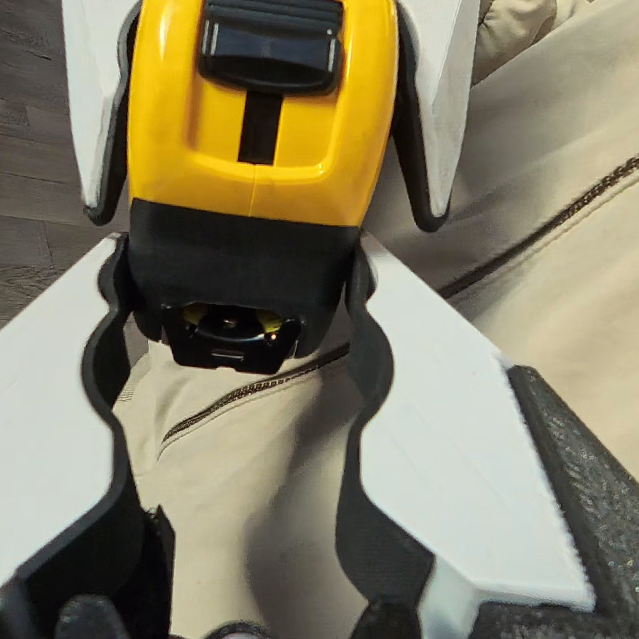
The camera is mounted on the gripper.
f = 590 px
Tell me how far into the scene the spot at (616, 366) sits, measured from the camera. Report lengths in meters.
0.178 m
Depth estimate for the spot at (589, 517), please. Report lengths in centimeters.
7.5 cm
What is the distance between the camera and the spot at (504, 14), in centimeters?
28.5 cm
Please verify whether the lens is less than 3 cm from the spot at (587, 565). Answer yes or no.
No
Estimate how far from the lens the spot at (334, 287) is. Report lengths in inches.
4.7 in
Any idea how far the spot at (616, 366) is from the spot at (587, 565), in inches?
4.8 in
